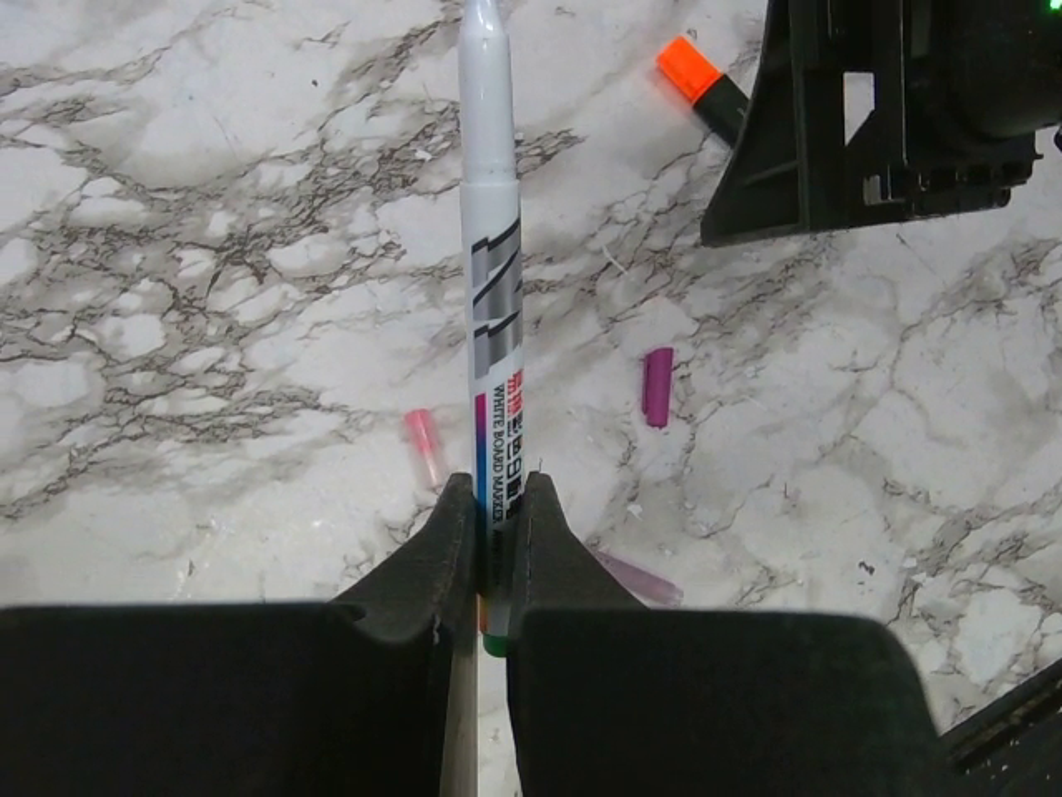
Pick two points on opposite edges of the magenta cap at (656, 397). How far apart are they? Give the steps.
Real size ≈ 4.2 cm
Edges: (655, 427), (658, 347)
Size in pixels = √((658 - 655)² + (427 - 347)²) = 80 px
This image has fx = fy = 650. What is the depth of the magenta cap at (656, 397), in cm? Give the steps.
Distance = focal length · real size / size in pixels = 650 · 4.2 / 80 = 34.1 cm
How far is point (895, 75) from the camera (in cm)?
20.3
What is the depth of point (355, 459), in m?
0.323
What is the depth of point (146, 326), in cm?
32.1
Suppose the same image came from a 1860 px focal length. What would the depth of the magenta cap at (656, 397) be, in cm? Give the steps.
Distance = focal length · real size / size in pixels = 1860 · 4.2 / 80 = 97.7 cm
